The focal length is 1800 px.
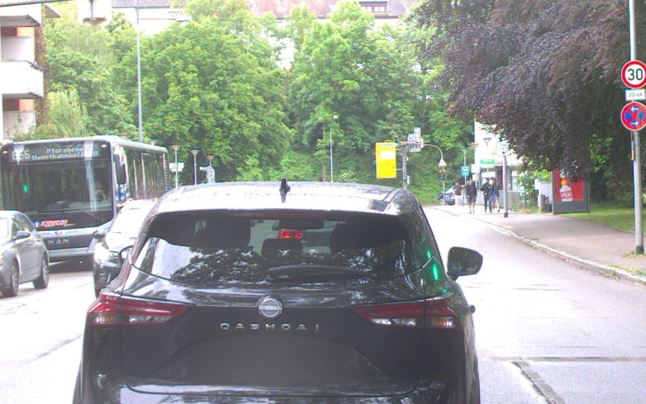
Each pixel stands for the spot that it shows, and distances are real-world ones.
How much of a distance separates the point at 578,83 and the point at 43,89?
74.9 ft

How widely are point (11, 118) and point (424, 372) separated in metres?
57.6

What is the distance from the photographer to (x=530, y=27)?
57.7m

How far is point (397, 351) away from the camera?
742 cm

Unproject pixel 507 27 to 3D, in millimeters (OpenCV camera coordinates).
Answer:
(5896, -5525, 57174)

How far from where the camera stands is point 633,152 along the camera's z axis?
6476 cm

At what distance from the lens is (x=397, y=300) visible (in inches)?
293

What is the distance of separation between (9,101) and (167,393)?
57.4 metres

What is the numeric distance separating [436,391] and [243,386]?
2.64 feet

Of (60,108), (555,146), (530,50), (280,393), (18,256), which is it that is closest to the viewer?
(280,393)

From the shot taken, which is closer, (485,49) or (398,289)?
(398,289)

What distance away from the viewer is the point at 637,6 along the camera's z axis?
41839mm

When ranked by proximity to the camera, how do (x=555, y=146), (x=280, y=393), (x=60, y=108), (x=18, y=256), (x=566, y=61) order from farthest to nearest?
(x=60, y=108), (x=555, y=146), (x=566, y=61), (x=18, y=256), (x=280, y=393)

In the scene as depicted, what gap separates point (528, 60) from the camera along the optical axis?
2211 inches

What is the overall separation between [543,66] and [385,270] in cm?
4655

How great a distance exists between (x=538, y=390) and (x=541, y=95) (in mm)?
40261

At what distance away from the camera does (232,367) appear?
7.46m

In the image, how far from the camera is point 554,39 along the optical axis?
55.9m

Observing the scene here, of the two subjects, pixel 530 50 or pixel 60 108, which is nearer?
pixel 530 50

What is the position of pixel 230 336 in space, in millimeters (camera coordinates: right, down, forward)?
(-384, 553, 7451)

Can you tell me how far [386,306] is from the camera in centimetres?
747

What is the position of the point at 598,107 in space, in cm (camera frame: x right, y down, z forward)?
(935, -319, 6079)

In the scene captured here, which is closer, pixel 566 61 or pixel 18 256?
pixel 18 256
